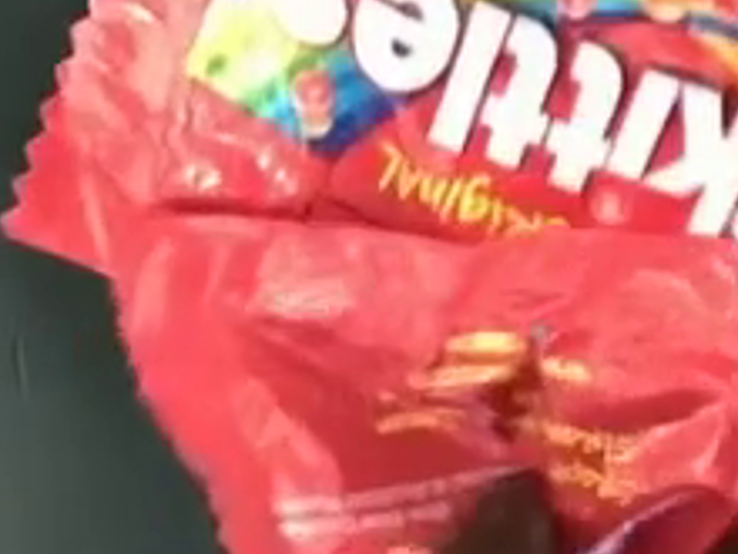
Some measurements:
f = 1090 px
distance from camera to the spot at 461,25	9.4 cm
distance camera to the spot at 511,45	9.3 cm
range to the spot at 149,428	12.4 cm
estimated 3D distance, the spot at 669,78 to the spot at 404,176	2.4 cm
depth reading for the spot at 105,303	12.0 cm
